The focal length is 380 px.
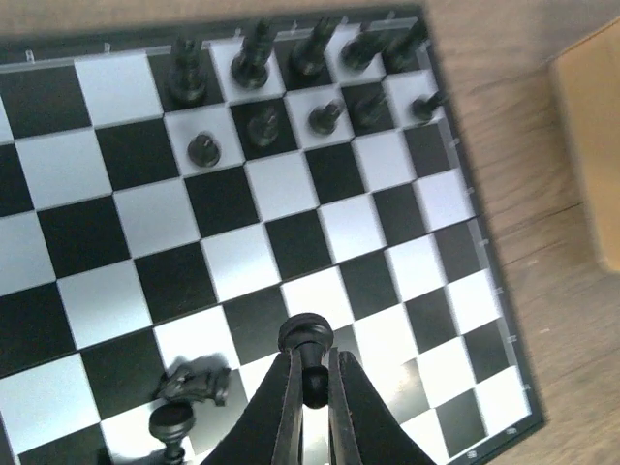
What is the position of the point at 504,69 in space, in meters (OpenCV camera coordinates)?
(0.139, -0.122, 0.275)

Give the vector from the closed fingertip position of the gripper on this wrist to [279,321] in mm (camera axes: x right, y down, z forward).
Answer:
(-18, 8, 97)

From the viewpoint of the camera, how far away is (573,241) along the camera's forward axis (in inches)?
11.12

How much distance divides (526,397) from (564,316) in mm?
74

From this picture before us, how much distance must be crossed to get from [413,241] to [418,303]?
3.6 cm

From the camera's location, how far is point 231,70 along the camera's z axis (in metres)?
0.193

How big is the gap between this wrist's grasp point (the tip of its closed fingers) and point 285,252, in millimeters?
105

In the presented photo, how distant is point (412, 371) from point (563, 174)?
0.639 ft

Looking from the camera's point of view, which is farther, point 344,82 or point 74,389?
point 344,82

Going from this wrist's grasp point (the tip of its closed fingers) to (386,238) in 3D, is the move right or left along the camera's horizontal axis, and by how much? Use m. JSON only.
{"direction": "right", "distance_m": 0.040}

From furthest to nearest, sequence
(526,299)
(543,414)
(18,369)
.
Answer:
(526,299) > (543,414) > (18,369)

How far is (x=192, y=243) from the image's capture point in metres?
0.182

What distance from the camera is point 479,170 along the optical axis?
260mm

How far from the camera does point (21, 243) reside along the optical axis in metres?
0.161

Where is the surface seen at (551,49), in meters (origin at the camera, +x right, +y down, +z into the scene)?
(0.185, -0.144, 0.291)

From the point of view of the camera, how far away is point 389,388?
208mm

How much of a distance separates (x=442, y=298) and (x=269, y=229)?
11.0 cm

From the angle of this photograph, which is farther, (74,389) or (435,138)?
(435,138)

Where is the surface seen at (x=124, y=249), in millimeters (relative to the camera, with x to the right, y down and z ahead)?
(-87, 6, 173)

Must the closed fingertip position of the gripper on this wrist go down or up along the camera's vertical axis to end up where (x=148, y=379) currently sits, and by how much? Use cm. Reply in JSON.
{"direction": "down", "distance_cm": 3.1}

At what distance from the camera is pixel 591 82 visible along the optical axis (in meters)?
0.268

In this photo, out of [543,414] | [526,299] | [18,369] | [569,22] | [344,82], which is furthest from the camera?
[569,22]

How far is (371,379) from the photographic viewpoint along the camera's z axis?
205 mm

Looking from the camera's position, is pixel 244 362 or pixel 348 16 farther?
pixel 348 16

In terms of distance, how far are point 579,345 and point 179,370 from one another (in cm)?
27.8

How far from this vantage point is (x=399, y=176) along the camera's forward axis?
8.70 inches

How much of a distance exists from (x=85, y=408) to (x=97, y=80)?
14.8 cm
